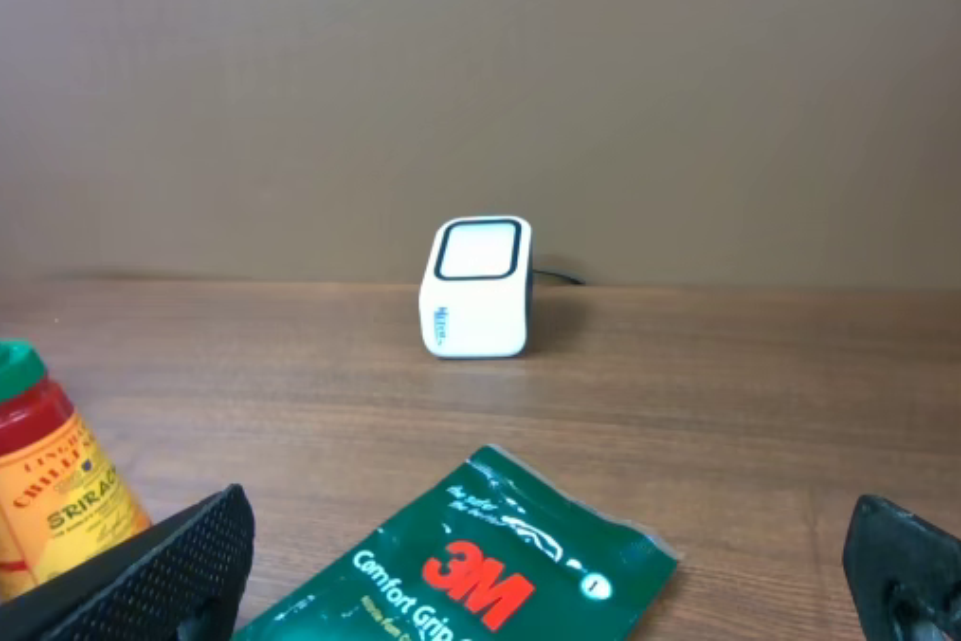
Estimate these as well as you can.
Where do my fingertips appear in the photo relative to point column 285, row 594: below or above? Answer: Above
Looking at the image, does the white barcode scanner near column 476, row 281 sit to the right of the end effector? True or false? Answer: False
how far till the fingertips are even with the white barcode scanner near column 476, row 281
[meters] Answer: 0.402 m
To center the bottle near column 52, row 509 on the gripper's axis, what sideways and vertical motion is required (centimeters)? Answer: Left: 20.7 cm, down: 11.4 cm
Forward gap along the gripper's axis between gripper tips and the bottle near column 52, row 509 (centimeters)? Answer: 12.0 cm
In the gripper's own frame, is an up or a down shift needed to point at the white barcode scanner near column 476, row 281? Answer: Down
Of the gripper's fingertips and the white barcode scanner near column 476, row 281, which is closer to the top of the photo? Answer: The white barcode scanner near column 476, row 281
